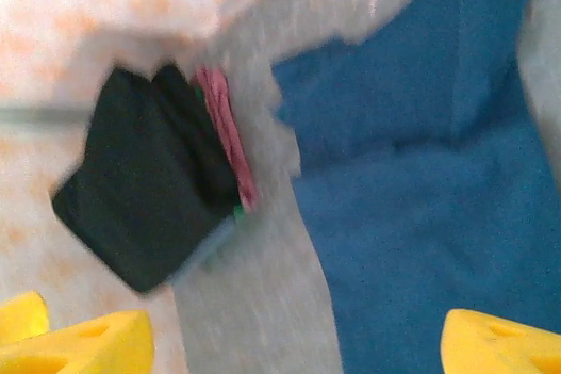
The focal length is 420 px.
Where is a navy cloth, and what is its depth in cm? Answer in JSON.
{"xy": [430, 205], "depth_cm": 31.6}
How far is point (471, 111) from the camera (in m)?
0.284
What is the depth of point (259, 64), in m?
0.489
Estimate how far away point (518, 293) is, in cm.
28.0
